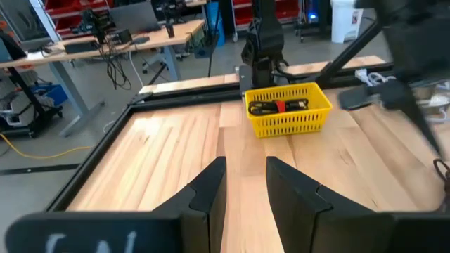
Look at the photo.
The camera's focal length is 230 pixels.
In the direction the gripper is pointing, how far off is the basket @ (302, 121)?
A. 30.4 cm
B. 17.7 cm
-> A
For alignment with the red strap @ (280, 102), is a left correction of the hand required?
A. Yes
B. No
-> B
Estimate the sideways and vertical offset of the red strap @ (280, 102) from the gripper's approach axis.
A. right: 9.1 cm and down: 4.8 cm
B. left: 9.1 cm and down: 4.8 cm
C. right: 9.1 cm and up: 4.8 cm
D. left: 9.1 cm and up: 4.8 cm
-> A
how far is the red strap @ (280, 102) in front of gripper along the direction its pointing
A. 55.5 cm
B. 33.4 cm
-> B
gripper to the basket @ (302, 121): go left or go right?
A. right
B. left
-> A
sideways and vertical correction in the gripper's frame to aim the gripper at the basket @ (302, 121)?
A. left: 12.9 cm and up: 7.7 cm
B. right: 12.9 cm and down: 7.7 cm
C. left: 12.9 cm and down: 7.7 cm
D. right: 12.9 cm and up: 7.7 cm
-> B
